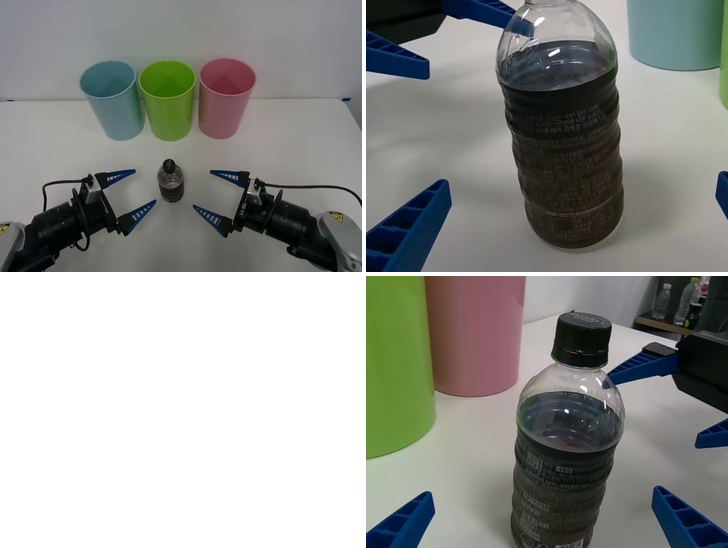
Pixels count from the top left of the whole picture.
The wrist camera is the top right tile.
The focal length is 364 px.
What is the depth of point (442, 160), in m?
0.330
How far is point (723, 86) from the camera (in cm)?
36.6
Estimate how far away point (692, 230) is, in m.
0.239
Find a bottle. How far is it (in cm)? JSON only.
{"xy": [561, 104], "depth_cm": 18.2}
